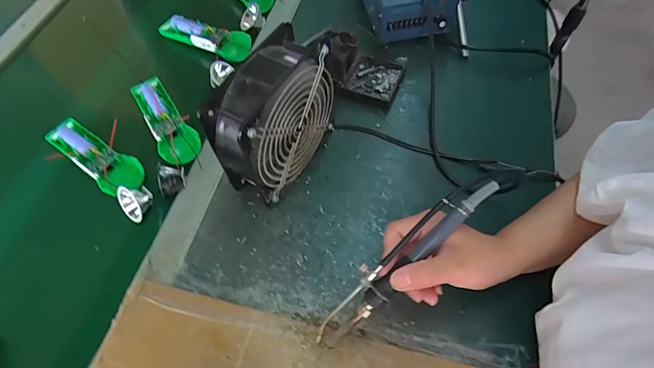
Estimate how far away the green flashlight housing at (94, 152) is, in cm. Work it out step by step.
Opposite edges: (63, 121), (138, 189)
Physical span ≈ 13.3 cm
Span in pixels = √((138 − 63)² + (189 − 121)²) = 101 px
Focal length ≈ 380 px
Depth = focal length × physical span / span in pixels = 380 × 13.3 / 101 = 50.0 cm
